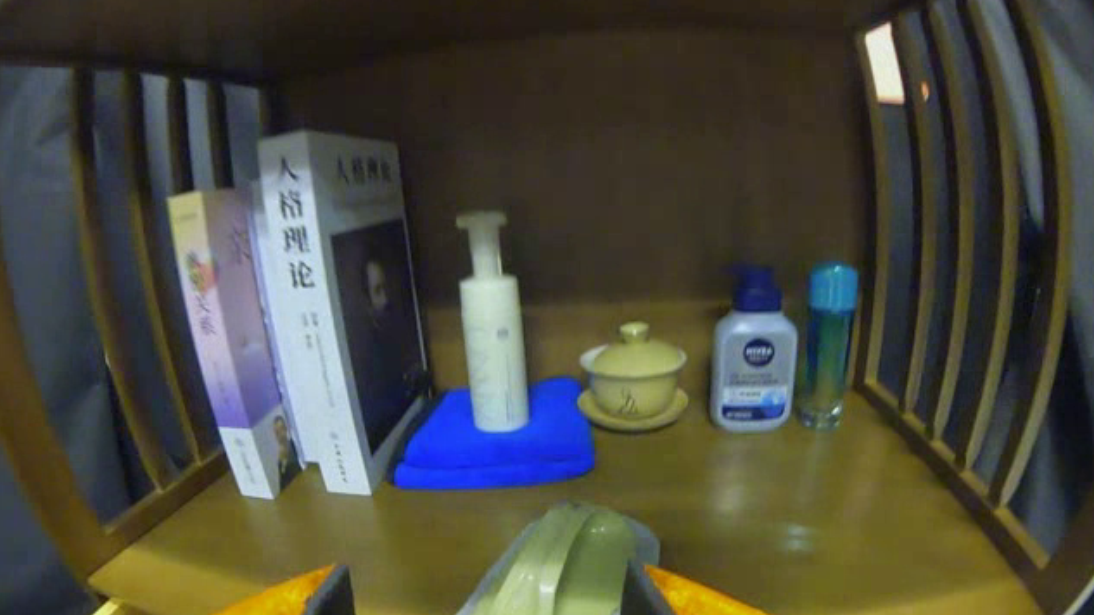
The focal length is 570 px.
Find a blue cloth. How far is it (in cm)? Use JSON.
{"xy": [457, 456], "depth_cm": 36.8}
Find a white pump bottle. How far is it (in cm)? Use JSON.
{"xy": [488, 289], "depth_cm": 39.4}
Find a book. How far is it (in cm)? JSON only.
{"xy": [341, 263], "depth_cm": 34.1}
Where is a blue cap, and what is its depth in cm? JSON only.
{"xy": [833, 284], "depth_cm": 34.9}
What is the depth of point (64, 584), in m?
0.610
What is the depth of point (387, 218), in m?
0.418
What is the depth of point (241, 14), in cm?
26.6
